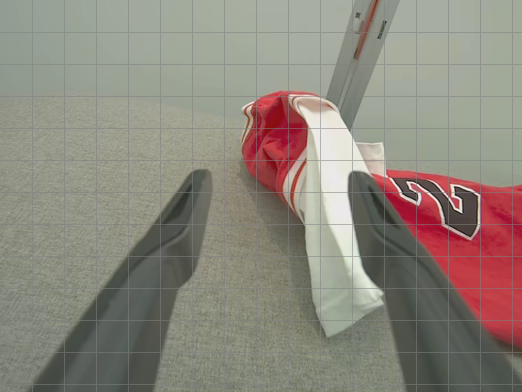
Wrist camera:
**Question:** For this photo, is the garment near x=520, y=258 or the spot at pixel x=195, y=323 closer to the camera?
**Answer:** spot at pixel x=195, y=323

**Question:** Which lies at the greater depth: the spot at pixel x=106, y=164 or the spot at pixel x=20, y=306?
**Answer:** spot at pixel x=106, y=164

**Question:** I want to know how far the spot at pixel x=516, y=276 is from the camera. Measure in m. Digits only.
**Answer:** 0.269

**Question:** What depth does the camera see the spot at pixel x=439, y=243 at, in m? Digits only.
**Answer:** 0.268

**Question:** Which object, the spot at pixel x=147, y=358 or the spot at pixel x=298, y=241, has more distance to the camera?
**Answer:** spot at pixel x=298, y=241

